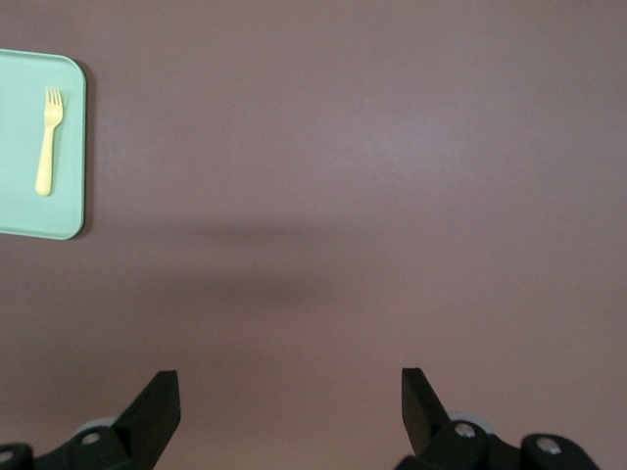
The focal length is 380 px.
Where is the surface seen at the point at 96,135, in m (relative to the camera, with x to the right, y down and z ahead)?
(-0.323, -0.149, 0.553)

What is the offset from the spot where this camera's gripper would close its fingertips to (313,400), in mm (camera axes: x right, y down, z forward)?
(8, 202, 437)

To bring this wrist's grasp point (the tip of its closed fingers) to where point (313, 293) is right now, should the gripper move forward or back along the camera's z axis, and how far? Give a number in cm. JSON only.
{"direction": "forward", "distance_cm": 40.8}

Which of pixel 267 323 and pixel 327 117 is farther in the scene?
pixel 267 323

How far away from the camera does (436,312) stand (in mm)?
566

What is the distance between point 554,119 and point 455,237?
8.10 inches

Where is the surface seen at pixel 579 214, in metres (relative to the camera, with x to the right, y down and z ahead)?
(0.372, -0.031, 0.531)

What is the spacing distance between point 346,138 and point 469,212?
8.08 inches

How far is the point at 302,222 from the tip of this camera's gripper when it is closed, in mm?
400

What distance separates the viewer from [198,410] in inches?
24.26

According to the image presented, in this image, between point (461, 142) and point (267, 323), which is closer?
point (461, 142)

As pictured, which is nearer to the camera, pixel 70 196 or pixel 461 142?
pixel 461 142

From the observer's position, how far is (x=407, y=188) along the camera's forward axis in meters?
0.539

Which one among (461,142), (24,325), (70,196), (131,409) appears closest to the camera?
(131,409)

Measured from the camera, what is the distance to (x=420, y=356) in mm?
579

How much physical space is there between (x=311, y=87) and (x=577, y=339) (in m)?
0.537

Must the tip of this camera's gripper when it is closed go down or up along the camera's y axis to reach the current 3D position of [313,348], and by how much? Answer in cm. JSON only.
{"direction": "down", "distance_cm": 11.3}

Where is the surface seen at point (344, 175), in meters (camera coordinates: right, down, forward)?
(0.040, -0.087, 0.542)

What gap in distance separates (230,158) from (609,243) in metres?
0.555

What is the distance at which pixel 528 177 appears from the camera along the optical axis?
52.7cm

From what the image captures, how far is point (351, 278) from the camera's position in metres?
0.565

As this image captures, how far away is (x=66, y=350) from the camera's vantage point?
0.613 m

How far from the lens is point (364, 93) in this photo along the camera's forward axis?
1.711 ft

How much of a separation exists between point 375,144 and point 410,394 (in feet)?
1.449

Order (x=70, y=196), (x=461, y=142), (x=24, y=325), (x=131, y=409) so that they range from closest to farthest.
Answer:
(x=131, y=409) < (x=461, y=142) < (x=70, y=196) < (x=24, y=325)

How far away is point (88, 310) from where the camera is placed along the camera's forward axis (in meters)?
0.599

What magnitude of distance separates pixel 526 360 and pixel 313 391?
329 millimetres
